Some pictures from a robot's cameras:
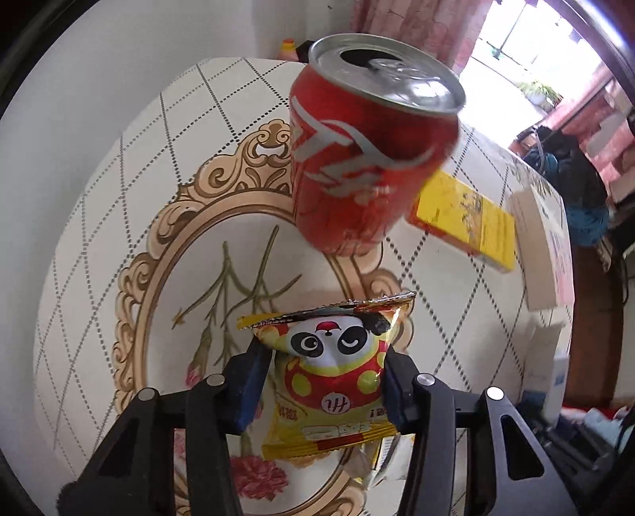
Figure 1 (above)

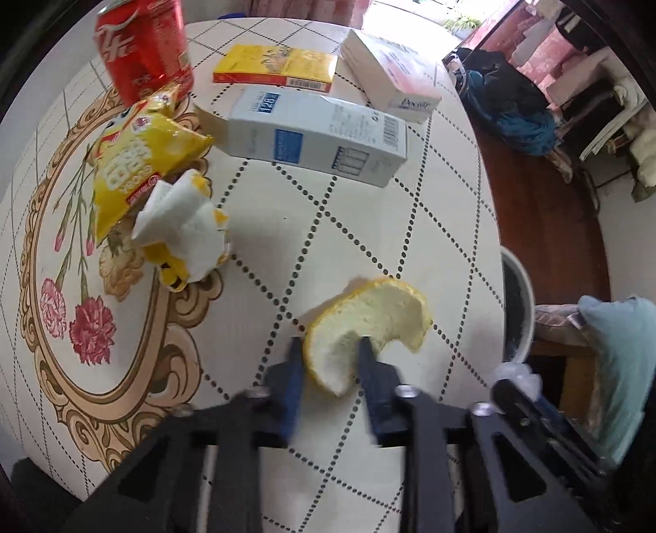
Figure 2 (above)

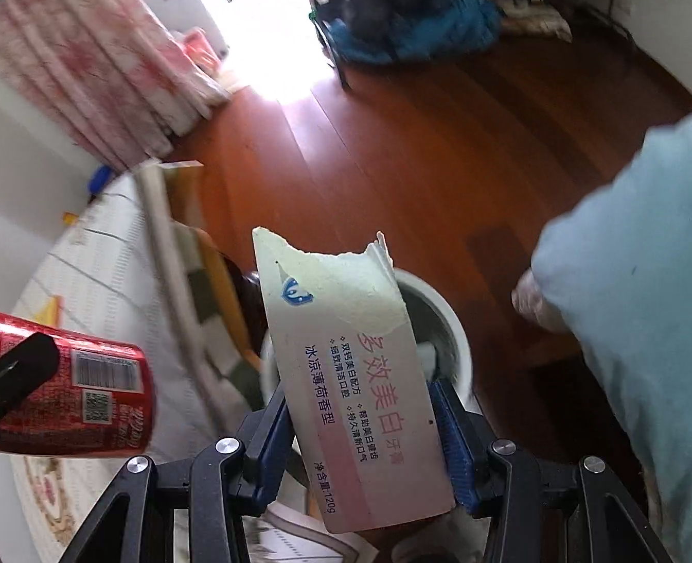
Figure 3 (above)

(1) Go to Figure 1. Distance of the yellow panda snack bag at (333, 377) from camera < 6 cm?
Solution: no
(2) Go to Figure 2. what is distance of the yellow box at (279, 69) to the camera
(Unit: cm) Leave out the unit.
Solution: 14.4
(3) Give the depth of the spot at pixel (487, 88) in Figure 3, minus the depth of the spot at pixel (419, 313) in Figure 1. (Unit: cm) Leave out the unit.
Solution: 62.4
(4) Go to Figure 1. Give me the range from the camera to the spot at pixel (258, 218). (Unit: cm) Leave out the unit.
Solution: 15.3
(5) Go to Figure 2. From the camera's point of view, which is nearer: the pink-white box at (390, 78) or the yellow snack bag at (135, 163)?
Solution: yellow snack bag
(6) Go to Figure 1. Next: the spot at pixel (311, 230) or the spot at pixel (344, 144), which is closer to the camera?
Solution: spot at pixel (344, 144)
